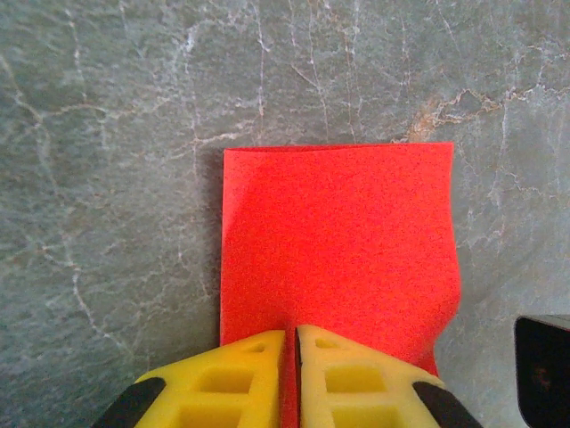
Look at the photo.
Estimate the distance from the camera to the sheet at 338,233. In centimetres, please. Format: JSON
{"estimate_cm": 9.4}
Estimate the distance from the camera to the spot at pixel 347,79. In centimetres, please. Format: JSON
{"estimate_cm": 9.3}
Estimate the distance from the camera to the spot at pixel 488,405. In centimetres, please. Format: JSON
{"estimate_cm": 19.5}
